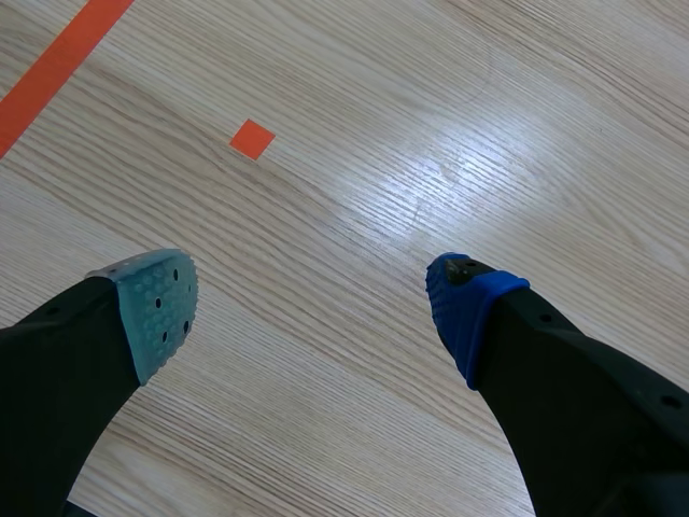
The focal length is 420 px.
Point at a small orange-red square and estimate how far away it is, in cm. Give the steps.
Position in the image: (252, 139)
Opposite edges: (239, 130), (265, 149)
Size in the image = √((265 - 239)² + (149 - 130)²) = 32 px
Physical size ≈ 1.9 cm
Distance = focal length · physical size / size in the image = 420 · 1.9 / 32 = 24.9 cm
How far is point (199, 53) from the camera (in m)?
0.257
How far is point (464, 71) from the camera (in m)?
0.288
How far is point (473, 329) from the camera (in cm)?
10.5
